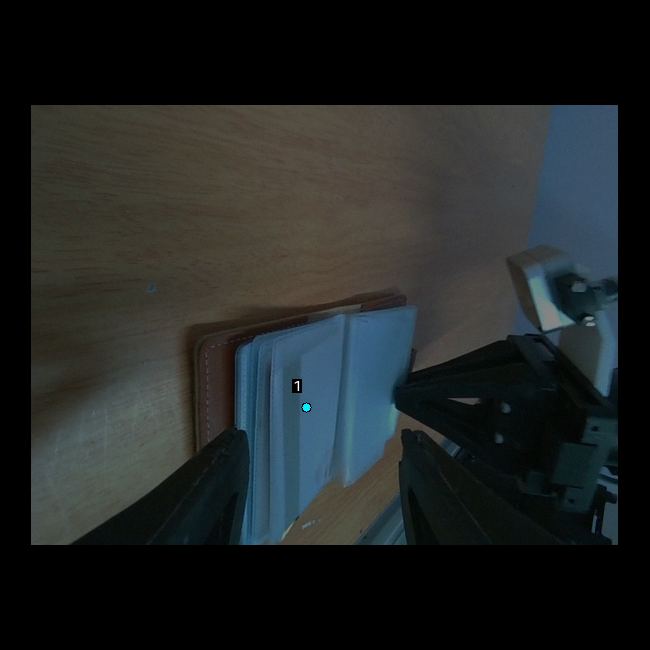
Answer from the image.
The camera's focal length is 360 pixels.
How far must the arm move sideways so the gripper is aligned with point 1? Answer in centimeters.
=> Left 0.8 cm
